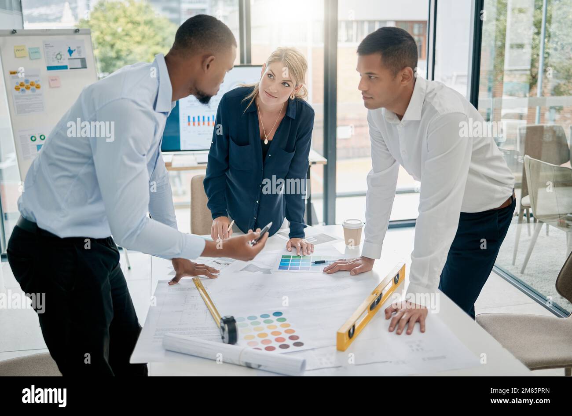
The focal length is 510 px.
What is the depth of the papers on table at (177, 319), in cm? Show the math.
Edges: (138, 338), (220, 338)
Physical span ≈ 22.6 cm
Span in pixels = 220 - 138 = 82 px
Distance from the camera = focal length * physical span / span in pixels = 510 * 22.6 / 82 = 140.6 cm
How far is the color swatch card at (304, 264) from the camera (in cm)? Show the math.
Edges: (280, 258), (339, 259)
Physical span ≈ 20.8 cm
Span in pixels = sqrt((339 - 280)^2 + (259 - 258)^2) = 59 px
Distance from the camera = focal length * physical span / span in pixels = 510 * 20.8 / 59 = 179.8 cm
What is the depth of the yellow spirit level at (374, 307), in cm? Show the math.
Edges: (405, 264), (336, 347)
Physical span ≈ 29.9 cm
Span in pixels = sqrt((405 - 336)^2 + (347 - 264)^2) = 108 px
Distance from the camera = focal length * physical span / span in pixels = 510 * 29.9 / 108 = 141.2 cm
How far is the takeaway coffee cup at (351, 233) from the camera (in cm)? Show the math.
Edges: (351, 218), (351, 247)
Physical span ≈ 11.5 cm
Span in pixels = 247 - 218 = 29 px
Distance from the camera = focal length * physical span / span in pixels = 510 * 11.5 / 29 = 202.2 cm
